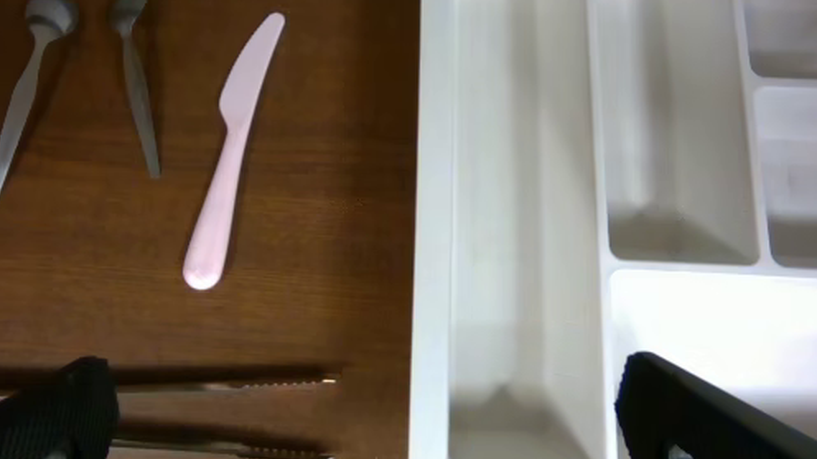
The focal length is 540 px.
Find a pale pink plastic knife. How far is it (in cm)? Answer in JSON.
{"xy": [210, 242], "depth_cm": 30.0}
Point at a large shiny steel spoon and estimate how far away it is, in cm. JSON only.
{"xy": [51, 13], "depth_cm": 32.3}
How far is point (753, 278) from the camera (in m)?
0.26
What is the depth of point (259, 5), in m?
0.34
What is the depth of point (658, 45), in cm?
33.5
